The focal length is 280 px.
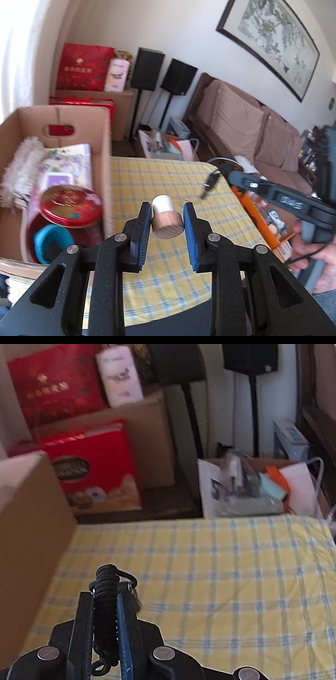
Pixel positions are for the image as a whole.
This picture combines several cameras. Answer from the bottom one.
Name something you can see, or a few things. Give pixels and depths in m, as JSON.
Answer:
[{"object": "black braided lanyard", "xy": [104, 612], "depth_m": 0.112}]

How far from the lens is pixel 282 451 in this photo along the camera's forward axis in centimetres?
94.9

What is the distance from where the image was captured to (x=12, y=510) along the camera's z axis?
27.8cm

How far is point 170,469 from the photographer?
0.805m

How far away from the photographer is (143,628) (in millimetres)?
90

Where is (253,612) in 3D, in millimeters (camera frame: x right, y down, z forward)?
(102, 110, 290)

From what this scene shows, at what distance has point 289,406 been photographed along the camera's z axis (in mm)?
987

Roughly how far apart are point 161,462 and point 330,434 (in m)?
0.516

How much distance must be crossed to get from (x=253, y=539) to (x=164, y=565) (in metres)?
0.134

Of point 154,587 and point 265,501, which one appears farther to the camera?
point 265,501

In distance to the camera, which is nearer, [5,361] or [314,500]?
[5,361]

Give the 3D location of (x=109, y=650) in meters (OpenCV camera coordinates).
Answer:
(-0.022, 0.057, 0.103)

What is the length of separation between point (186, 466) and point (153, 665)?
40.17 inches

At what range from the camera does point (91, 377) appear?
0.635 m

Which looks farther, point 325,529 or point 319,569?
point 325,529

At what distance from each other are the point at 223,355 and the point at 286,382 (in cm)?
30.5

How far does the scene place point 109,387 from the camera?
0.686 meters

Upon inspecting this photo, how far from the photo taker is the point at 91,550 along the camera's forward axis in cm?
39.8
